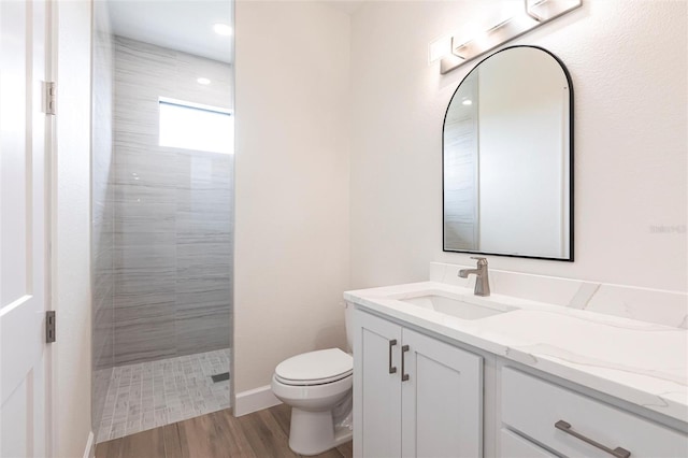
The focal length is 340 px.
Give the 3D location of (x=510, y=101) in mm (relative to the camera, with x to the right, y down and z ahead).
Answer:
(737, -565, 1495)

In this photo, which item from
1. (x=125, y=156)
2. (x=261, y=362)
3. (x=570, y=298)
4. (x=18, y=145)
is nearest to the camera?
(x=18, y=145)

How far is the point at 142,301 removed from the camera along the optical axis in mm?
2852

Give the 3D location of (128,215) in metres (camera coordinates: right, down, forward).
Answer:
(-1.77, -0.11, 2.77)

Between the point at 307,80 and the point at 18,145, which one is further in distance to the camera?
the point at 307,80

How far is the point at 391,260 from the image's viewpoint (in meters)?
2.14

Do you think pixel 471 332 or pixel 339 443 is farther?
pixel 339 443

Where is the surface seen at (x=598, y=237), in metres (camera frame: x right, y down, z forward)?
(0.91, 0.03, 1.20)

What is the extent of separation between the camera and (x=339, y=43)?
2504 mm

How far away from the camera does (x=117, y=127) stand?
2713mm

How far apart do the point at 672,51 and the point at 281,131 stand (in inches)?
74.9

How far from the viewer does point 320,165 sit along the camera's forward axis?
244cm

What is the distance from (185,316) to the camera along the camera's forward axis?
3025 millimetres

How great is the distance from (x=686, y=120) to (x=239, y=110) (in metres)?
2.07

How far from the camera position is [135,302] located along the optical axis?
2.83 meters

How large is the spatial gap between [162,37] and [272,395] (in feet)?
9.41

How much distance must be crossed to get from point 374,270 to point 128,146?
224 cm

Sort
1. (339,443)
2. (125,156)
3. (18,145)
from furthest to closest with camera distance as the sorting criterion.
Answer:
(125,156), (339,443), (18,145)

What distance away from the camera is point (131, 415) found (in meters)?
2.10

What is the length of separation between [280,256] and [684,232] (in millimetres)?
1941

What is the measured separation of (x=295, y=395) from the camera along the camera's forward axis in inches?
65.4

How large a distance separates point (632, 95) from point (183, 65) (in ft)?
10.4

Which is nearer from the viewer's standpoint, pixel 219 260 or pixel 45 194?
pixel 45 194
